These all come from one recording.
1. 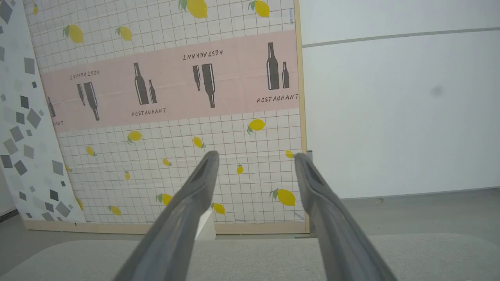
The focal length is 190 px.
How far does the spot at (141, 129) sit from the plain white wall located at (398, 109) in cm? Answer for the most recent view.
125.5
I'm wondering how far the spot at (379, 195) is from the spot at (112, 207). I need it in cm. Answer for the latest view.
148.0
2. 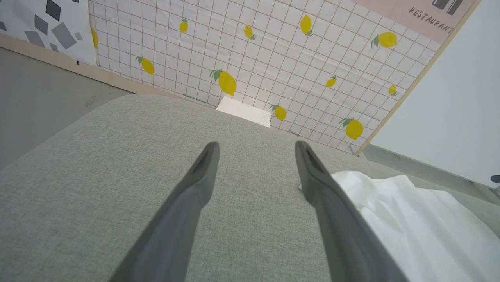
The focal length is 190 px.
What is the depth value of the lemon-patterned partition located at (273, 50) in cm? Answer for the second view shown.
72.3
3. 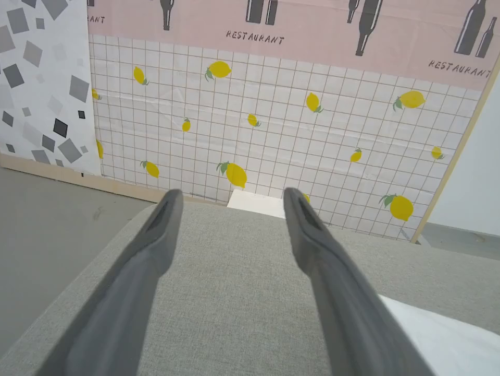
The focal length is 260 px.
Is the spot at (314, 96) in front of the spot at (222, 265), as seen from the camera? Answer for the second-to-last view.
No.
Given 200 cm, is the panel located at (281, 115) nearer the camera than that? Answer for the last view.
Yes.
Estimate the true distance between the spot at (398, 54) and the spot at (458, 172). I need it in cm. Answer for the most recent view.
58.1
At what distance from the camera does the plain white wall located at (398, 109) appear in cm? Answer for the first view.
93.1
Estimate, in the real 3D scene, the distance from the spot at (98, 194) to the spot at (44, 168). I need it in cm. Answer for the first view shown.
37.6
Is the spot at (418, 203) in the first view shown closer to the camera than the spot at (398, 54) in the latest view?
No.
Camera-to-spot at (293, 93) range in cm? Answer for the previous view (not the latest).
80.3
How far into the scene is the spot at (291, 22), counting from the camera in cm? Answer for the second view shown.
66.5
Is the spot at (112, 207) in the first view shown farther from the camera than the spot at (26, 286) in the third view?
Yes.
